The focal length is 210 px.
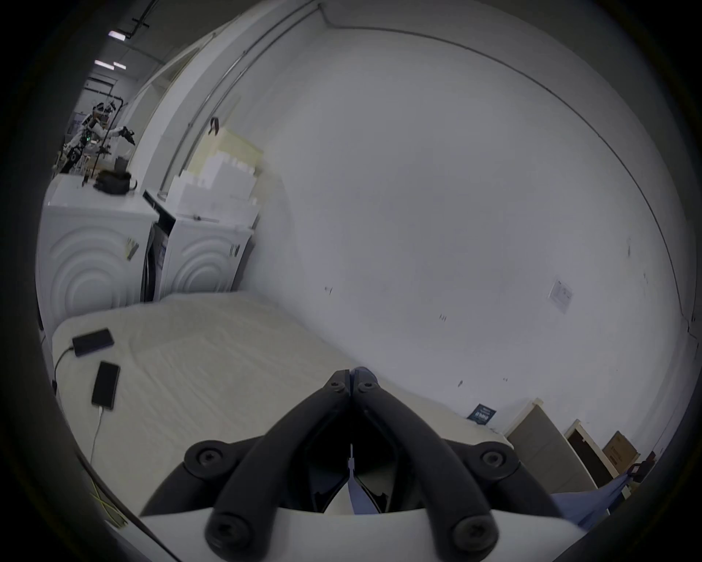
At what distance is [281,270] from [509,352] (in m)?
1.51

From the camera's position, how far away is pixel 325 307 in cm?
121.4

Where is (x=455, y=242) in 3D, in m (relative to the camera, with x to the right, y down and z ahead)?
(0.554, -0.210, 1.017)

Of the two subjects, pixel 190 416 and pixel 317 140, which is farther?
pixel 317 140

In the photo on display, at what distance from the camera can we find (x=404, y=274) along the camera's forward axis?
109.5cm

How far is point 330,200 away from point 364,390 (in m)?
1.22

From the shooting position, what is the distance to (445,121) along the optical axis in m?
0.96

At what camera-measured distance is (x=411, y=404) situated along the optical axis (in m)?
0.94

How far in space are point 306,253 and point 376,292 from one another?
1.574 ft

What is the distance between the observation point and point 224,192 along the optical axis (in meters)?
0.88

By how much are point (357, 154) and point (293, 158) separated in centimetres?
44.5

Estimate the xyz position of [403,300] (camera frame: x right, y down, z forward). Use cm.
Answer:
(28.2, 10.5, 110.3)

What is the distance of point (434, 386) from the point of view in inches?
42.27

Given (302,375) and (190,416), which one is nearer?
(190,416)

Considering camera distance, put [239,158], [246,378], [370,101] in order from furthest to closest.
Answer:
1. [370,101]
2. [239,158]
3. [246,378]

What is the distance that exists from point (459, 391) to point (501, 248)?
0.88m

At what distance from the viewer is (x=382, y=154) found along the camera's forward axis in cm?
107.8

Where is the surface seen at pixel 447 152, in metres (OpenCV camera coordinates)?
(0.561, -0.759, 0.980)

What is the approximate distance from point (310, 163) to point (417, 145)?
26.71 inches

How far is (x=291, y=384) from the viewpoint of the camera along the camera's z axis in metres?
0.70

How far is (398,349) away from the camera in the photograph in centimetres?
112.0

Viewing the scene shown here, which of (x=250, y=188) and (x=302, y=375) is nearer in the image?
(x=302, y=375)

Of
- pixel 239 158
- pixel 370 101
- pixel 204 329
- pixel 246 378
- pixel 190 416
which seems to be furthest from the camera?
pixel 370 101
